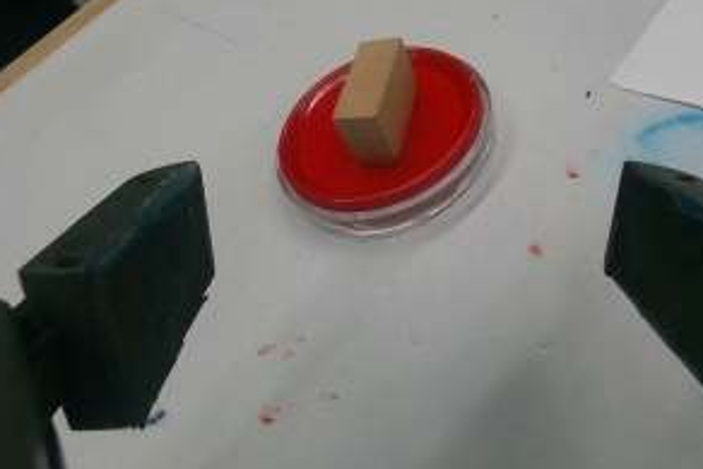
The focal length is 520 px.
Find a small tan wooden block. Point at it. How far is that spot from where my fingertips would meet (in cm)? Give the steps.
Where the fingertips would meet: at (406, 203), depth ≈ 10.8 cm
Small tan wooden block: at (374, 109), depth ≈ 15.5 cm
Forward = object depth − fingertip depth = 15.5 − 10.8 = 4.7 cm
Right of the fingertips ≈ -0.7 cm
Down from the fingertips ≈ -3.0 cm
Straight-line distance = √(forward² + right² + down²) = √(4.7² + (-0.7)² + (-3.0)²) = 5.6 cm
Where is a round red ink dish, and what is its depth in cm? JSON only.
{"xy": [362, 200], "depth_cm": 16.8}
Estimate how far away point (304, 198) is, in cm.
17.7
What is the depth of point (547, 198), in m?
0.162
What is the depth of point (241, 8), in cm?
30.0
